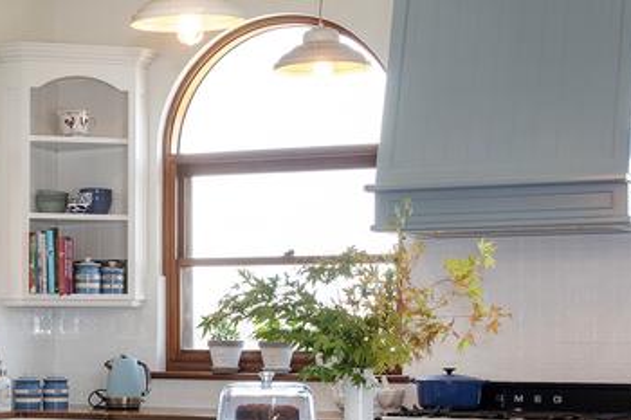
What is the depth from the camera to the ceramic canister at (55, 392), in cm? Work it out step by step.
Edge pixels: (54, 376), (54, 411)
Actual size parallel to the image plane ≈ 17.1 cm
Size in pixels = 411 − 376 = 35 px
Focal length ≈ 1680 px
Depth = focal length × actual size / size in pixels = 1680 × 17.1 / 35 = 820.8 cm
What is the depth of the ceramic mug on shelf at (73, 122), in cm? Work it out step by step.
Edge pixels: (59, 122), (92, 122)
Actual size parallel to the image plane ≈ 16.3 cm
Size in pixels = 92 − 59 = 33 px
Depth = focal length × actual size / size in pixels = 1680 × 16.3 / 33 = 829.8 cm
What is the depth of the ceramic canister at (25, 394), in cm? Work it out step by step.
Edge pixels: (27, 376), (27, 412)
Actual size parallel to the image plane ≈ 17.0 cm
Size in pixels = 412 − 376 = 36 px
Depth = focal length × actual size / size in pixels = 1680 × 17.0 / 36 = 793.3 cm
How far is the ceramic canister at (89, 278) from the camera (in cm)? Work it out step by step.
Edge pixels: (87, 257), (87, 294)
Actual size parallel to the image plane ≈ 17.7 cm
Size in pixels = 294 − 257 = 37 px
Depth = focal length × actual size / size in pixels = 1680 × 17.7 / 37 = 803.7 cm
